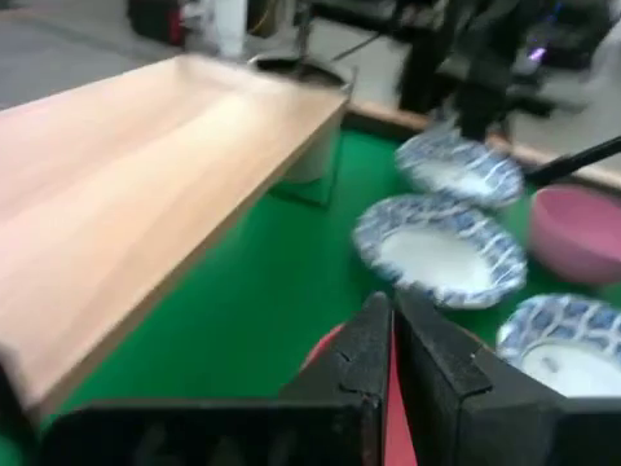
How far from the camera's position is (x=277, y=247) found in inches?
18.36

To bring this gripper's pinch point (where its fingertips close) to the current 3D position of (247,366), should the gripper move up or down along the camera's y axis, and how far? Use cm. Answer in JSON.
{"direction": "down", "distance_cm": 8.8}

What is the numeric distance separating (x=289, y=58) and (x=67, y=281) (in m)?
0.464

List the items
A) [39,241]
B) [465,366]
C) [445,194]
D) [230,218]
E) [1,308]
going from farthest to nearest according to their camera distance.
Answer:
[445,194] → [230,218] → [39,241] → [1,308] → [465,366]

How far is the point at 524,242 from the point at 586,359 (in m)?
0.190

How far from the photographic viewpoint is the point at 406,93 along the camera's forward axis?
110.6cm

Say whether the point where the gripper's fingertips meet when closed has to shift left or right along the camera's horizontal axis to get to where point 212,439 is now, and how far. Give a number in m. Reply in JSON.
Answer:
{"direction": "left", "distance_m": 0.030}

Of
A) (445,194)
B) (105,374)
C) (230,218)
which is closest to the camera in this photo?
(230,218)

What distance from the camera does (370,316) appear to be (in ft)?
0.287

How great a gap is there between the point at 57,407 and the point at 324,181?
1.504ft

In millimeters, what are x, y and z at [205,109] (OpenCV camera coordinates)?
(-89, -106, 370)

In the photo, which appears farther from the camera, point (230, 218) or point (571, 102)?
point (571, 102)

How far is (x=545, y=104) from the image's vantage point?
37.90 inches

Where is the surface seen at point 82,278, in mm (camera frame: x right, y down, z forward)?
(-104, 21, 202)

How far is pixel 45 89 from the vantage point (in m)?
2.592

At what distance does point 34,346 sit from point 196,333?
7.76 inches

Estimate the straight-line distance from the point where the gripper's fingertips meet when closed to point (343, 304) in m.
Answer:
0.305

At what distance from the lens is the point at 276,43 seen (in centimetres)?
408.0

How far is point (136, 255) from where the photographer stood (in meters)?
0.218

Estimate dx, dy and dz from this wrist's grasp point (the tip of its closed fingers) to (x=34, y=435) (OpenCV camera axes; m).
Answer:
(-0.117, 0.051, 0.047)

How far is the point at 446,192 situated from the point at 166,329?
362 millimetres

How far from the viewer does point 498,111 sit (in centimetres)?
64.0

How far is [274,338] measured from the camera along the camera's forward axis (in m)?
0.368

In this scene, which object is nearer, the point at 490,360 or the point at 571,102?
the point at 490,360

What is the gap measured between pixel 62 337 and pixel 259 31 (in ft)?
13.902

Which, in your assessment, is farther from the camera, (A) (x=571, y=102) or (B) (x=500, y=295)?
(A) (x=571, y=102)

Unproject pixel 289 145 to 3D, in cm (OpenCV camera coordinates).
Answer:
(-1.6, -6.9, 33.7)
